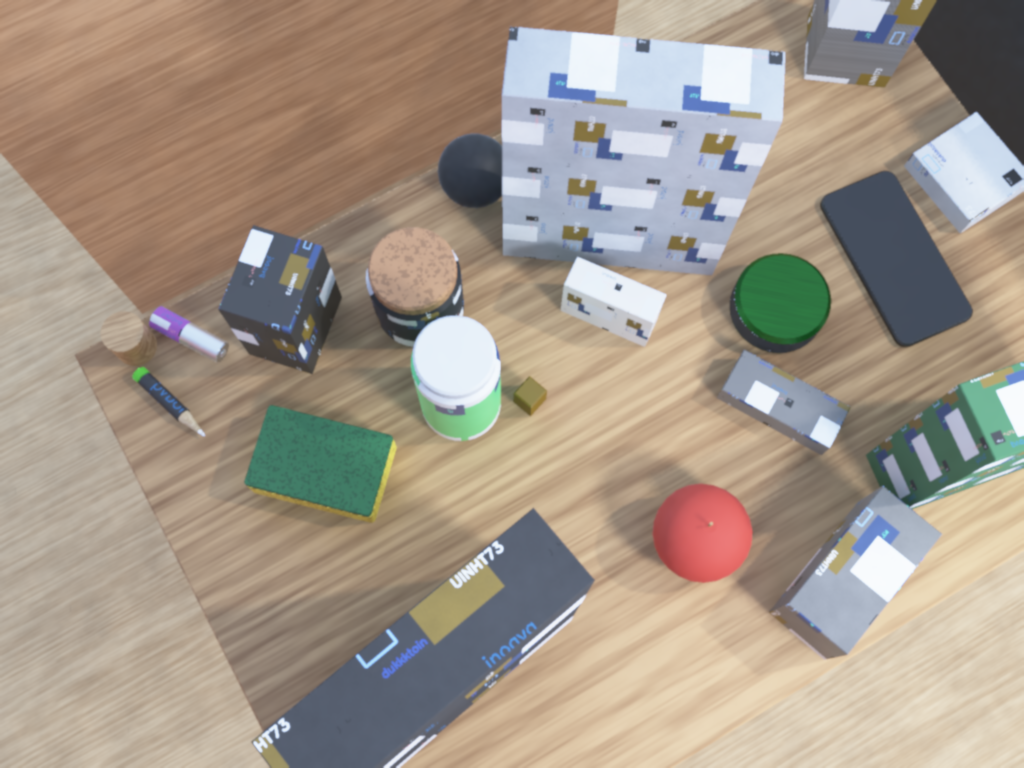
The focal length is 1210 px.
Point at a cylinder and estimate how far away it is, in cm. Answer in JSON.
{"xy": [128, 338], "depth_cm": 103.5}
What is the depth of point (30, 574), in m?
1.78
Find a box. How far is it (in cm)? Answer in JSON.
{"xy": [967, 172], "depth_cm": 109.8}
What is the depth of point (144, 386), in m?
1.06
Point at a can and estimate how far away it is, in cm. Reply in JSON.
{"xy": [780, 303], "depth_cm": 105.5}
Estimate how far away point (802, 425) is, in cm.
103.2
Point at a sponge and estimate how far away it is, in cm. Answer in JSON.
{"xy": [321, 463], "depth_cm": 101.2}
